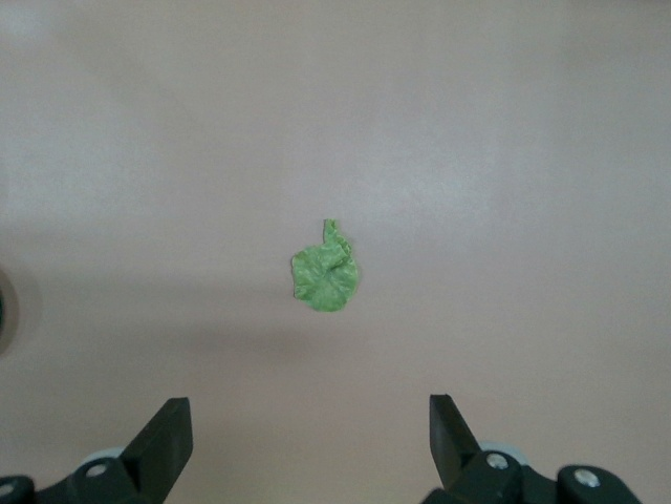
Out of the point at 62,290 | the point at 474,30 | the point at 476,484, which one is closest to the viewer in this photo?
the point at 476,484

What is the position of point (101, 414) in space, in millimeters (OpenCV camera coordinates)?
(-400, 271, 678)

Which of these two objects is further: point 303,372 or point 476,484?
point 303,372

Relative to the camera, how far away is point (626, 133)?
626 millimetres

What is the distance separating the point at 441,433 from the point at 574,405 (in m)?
0.66

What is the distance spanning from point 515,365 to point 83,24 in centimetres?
87.8

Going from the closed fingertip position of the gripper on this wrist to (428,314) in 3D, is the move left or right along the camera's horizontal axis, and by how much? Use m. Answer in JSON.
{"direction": "right", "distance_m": 0.156}

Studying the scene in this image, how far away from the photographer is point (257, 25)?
627 mm

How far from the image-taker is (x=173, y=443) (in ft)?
0.44

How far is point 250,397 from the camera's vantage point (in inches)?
26.38

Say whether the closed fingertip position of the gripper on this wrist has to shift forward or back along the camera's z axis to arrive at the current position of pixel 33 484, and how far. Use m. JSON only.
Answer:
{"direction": "back", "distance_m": 0.060}

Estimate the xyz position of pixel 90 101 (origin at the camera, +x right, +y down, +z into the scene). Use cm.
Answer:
(-39.5, -24.3, 64.1)

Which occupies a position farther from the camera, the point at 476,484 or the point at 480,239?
the point at 480,239

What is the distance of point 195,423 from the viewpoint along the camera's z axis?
674 millimetres

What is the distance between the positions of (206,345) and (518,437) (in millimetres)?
536

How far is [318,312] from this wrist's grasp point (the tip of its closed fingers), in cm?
49.6

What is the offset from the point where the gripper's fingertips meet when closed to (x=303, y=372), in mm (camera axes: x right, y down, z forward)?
(-46, 134, 501)

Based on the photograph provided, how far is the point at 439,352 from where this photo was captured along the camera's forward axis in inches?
25.89

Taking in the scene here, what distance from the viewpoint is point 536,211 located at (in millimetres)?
638

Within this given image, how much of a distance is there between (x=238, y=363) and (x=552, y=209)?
56.2cm

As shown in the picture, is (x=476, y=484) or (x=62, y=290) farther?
(x=62, y=290)

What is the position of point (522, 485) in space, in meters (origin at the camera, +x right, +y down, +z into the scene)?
(0.045, 0.057, 0.099)

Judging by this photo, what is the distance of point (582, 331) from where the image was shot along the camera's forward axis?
25.56 inches

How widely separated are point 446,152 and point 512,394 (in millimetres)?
405

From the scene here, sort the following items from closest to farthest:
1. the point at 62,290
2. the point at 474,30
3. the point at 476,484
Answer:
the point at 476,484
the point at 474,30
the point at 62,290

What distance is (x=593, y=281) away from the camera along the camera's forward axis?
64.3 centimetres

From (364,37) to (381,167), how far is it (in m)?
0.20
